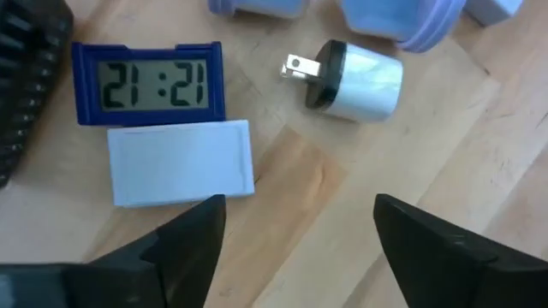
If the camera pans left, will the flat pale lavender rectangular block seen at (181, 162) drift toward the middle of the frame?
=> Yes
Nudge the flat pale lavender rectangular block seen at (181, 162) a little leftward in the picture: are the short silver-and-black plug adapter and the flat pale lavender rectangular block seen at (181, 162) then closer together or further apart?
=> Further apart
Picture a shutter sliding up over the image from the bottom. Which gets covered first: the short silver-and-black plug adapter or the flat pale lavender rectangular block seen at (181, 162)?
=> The flat pale lavender rectangular block
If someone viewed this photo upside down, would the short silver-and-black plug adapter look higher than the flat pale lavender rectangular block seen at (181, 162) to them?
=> No
